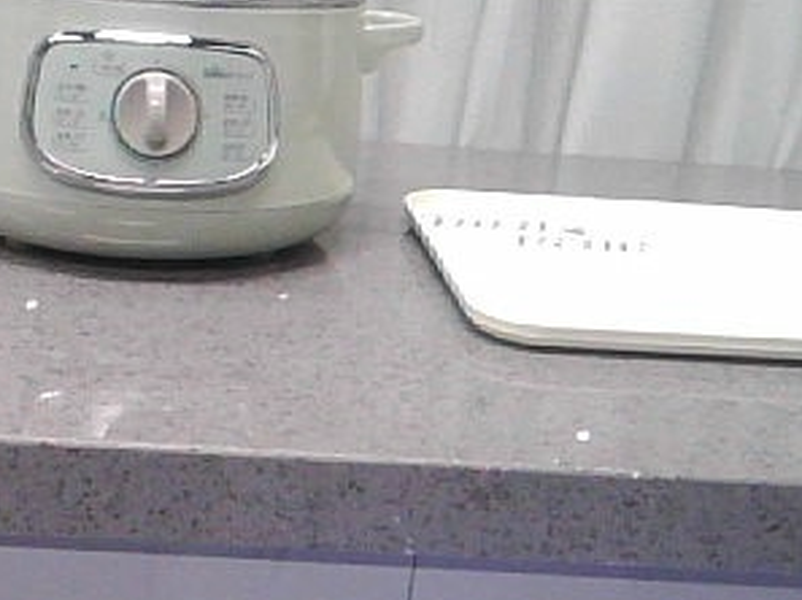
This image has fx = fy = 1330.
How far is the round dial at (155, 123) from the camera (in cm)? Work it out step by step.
Real span: about 4.0 cm
Edge pixels: (155, 68), (155, 158)
Span in pixels = 158 - 68 = 90 px
Distance from the camera = focal length * real span / span in pixels = 1330 * 4.0 / 90 = 59.1 cm
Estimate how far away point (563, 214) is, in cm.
83.6
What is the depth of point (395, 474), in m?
0.48
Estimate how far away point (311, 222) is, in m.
0.69
